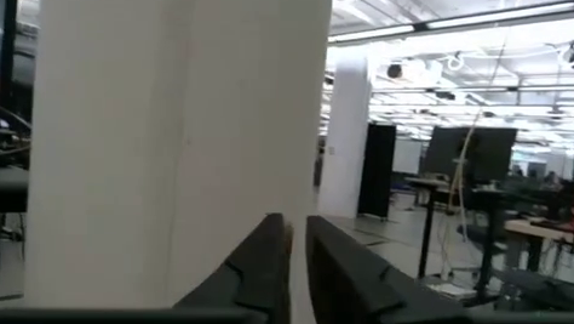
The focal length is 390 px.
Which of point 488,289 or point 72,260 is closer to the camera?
point 72,260

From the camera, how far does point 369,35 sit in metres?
3.87

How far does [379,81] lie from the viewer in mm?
4444

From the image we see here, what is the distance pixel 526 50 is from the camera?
12.497 feet

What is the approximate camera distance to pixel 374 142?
464.6 cm

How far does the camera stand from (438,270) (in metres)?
3.38

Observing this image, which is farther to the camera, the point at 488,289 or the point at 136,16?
the point at 488,289

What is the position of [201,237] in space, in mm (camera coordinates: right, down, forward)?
(-38, 33, 171)

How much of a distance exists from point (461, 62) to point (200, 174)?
4.39m

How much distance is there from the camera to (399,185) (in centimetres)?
460.9

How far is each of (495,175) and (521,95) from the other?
5.266 ft

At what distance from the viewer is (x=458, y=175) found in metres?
2.83

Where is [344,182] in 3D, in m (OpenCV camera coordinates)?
(0.645, 0.236, 4.546)

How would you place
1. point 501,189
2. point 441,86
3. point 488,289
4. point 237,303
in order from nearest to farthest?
point 237,303 → point 501,189 → point 488,289 → point 441,86

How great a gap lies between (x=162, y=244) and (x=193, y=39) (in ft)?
0.28

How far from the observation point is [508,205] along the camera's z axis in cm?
255.2

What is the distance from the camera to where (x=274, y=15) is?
0.18 metres

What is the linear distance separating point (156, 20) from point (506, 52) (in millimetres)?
4400

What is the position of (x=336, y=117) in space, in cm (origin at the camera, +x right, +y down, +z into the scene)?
(54.9, -50.9, 454.4)

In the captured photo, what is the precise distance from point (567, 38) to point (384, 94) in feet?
5.39

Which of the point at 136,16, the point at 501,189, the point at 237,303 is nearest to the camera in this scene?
the point at 237,303

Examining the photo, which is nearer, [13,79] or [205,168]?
[205,168]

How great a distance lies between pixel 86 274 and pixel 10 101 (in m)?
0.57
